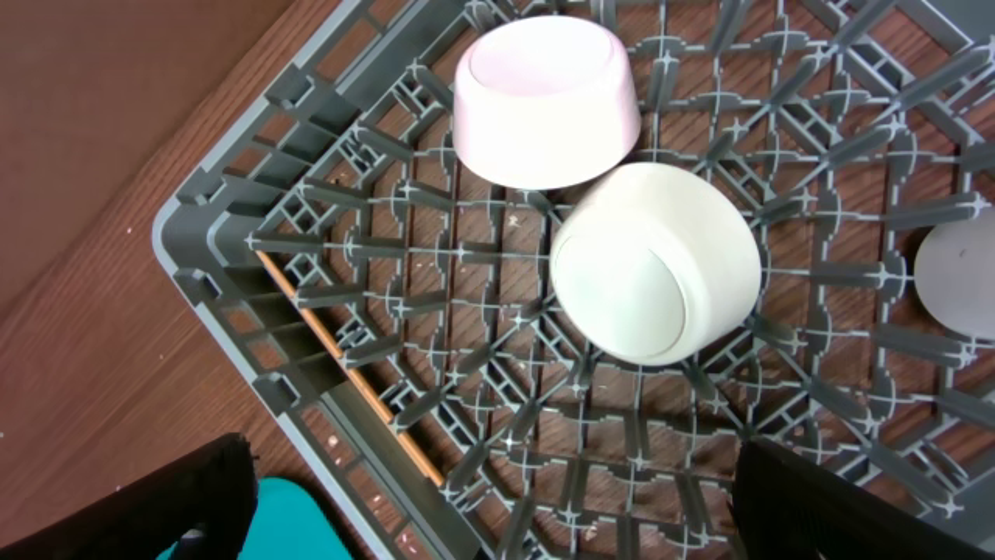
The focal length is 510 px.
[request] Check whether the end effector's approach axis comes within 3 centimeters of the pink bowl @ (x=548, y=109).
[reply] No.
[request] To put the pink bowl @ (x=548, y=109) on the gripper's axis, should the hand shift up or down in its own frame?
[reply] Up.
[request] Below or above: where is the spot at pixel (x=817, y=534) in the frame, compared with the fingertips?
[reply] Below.
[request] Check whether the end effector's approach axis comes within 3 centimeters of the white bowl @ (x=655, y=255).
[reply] No.
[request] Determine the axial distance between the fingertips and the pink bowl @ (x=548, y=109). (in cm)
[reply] Roughly 20.5 centimeters.
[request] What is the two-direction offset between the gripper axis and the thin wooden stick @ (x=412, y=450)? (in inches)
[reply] Left: 2.5 inches, down: 8.2 inches.
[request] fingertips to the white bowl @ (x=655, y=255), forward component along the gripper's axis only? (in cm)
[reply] Roughly 15.9 centimeters.
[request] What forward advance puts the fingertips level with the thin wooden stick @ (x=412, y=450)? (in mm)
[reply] Roughly 224 millimeters.
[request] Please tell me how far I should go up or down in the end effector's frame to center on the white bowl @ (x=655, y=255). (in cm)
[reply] Down: 2.2 centimeters.
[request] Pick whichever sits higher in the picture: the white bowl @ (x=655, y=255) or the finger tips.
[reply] The white bowl @ (x=655, y=255).
